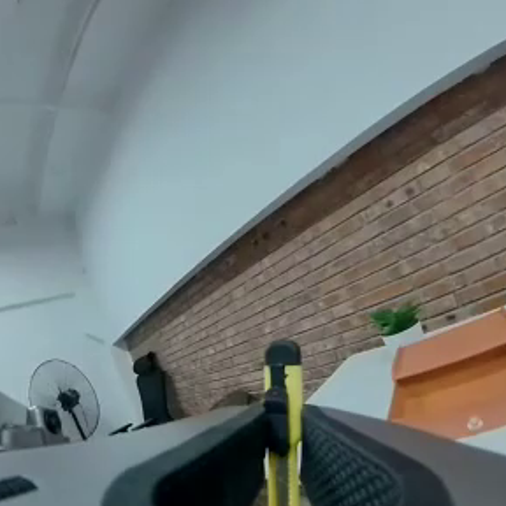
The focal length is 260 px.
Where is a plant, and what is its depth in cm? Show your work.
Position in the image: (390, 322)
Edges: (375, 325), (418, 315)
Size in pixels = √((418 − 375)² + (325 − 315)²) = 44 px
Actual size ≈ 11.2 cm
Distance = focal length × actual size / size in pixels = 260 × 11.2 / 44 = 66.2 cm
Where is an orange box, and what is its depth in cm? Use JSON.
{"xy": [473, 378], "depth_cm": 39.3}
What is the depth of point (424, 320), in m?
0.92
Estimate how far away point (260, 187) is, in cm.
108.4
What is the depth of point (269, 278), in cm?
131.3
